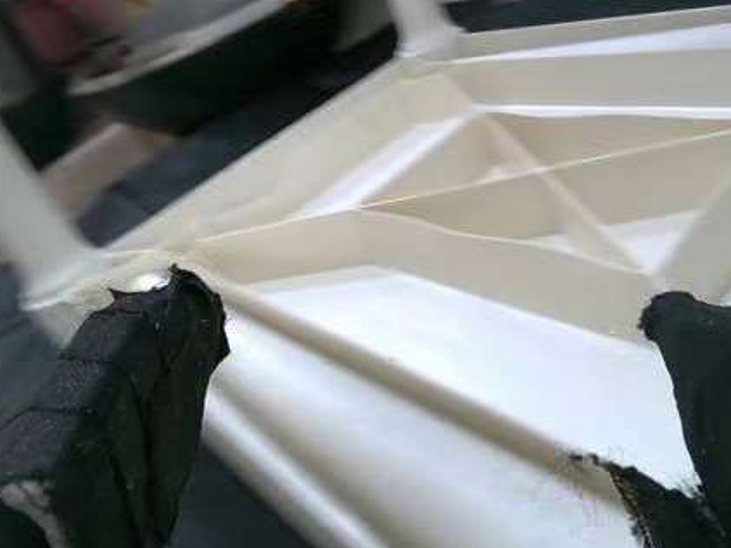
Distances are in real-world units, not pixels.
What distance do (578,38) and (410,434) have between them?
303 mm

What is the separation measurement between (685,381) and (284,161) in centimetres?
38.9

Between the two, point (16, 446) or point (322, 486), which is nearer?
point (16, 446)

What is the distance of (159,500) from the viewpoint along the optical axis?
8.5 centimetres

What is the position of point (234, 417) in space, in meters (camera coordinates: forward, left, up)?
(0.268, 0.048, -0.053)

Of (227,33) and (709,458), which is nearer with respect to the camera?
(709,458)

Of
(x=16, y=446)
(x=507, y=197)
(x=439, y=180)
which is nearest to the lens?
(x=16, y=446)

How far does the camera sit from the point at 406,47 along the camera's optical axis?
1.731 ft

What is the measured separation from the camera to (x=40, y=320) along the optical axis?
16.59 inches

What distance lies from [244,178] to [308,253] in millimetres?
126

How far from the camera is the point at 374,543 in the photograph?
199mm

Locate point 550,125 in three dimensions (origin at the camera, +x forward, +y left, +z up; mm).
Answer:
(346, -93, 75)

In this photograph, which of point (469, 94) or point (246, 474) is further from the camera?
point (469, 94)

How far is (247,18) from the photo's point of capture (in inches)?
25.78

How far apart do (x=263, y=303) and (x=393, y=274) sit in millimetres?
59

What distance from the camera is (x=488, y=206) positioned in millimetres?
311

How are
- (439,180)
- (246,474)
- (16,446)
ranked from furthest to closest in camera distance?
1. (439,180)
2. (246,474)
3. (16,446)

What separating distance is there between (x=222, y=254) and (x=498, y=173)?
6.10 inches

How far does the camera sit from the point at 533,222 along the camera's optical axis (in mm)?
298

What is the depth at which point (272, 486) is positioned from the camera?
0.240 meters

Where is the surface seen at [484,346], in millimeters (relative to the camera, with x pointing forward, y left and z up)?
(247, -42, -25)

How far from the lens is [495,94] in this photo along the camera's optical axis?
1.437 ft

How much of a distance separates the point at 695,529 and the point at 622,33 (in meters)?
0.358
